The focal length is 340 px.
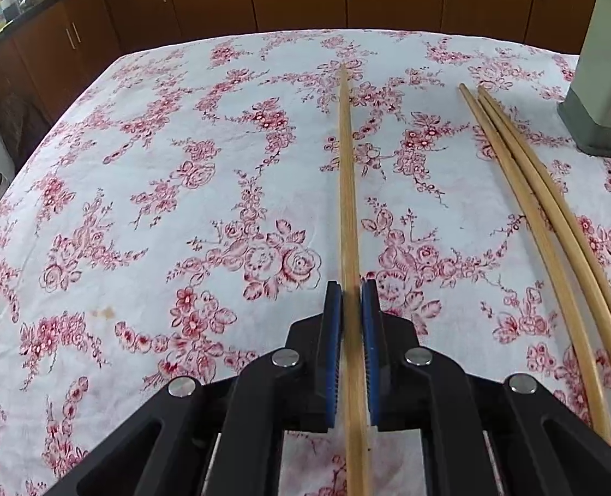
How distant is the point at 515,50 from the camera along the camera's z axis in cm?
22.0

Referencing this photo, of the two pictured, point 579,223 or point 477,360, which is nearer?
point 477,360

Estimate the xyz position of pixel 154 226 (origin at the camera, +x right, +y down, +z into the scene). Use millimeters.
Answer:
(-77, -9, 159)

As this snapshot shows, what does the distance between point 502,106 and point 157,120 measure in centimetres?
23.9

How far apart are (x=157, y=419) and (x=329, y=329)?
5.3cm

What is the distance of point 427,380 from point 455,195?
0.344ft

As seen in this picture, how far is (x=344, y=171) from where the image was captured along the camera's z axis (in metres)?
0.159

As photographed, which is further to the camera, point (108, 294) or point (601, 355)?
point (108, 294)

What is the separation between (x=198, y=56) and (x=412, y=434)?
31.9 cm

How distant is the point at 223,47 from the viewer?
0.861 ft

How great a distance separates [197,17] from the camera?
1.104 m

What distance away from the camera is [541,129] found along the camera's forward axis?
0.542 feet

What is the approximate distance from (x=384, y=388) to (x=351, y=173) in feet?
0.368

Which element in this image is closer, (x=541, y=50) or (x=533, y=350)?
(x=533, y=350)

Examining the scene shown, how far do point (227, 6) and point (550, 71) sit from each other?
1.288m

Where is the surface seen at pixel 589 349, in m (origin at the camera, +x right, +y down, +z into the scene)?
(0.111, 0.046, 0.095)

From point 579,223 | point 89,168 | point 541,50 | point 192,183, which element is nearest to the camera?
point 579,223

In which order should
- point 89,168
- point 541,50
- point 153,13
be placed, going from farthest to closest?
point 153,13
point 541,50
point 89,168

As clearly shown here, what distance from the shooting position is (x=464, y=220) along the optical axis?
13.8cm

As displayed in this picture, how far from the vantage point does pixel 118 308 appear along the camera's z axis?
13.5cm

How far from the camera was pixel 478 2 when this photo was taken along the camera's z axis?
2.845 feet

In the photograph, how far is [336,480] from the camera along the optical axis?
92 millimetres

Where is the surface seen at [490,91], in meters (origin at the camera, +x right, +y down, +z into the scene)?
(0.127, -0.107, 0.189)
